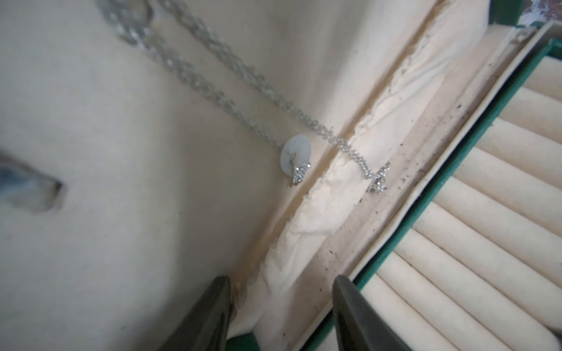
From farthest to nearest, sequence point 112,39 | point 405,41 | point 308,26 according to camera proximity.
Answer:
point 405,41
point 308,26
point 112,39

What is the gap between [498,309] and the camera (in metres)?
0.121

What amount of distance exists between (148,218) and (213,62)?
0.159 ft

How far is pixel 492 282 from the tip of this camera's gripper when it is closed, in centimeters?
13.8

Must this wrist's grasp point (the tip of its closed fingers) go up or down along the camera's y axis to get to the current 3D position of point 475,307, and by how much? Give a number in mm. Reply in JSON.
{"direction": "down", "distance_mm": 29}

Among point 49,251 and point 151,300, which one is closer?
point 49,251

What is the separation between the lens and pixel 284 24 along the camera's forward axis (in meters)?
0.058

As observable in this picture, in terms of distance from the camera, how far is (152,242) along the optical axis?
6.7 cm

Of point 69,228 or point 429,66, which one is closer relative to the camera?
point 69,228

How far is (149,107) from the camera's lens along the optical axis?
50 millimetres

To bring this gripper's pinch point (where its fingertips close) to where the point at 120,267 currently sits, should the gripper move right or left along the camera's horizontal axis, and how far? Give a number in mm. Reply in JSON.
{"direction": "left", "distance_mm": 52}

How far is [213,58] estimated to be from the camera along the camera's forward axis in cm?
5.3

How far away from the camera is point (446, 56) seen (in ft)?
0.320

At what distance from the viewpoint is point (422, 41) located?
0.278 feet

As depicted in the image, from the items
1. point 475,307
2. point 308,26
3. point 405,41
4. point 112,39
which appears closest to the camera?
point 112,39

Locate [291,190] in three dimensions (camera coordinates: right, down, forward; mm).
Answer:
(5, 7, 96)

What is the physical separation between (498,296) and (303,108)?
165mm

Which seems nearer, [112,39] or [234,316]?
[112,39]

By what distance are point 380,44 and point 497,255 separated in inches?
5.79

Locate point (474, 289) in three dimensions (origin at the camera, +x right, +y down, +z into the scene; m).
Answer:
(0.126, 0.070, 0.127)

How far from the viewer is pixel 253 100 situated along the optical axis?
0.212 feet

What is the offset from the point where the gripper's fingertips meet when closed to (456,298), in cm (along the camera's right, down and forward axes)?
(11.6, 2.6, 3.5)

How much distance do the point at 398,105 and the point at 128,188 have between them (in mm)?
116

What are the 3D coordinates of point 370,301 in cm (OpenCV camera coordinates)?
(6.8, 8.9, 14.8)

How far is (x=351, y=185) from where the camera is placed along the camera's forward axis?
111mm

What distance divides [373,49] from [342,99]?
0.021 m

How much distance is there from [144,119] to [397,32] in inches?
3.77
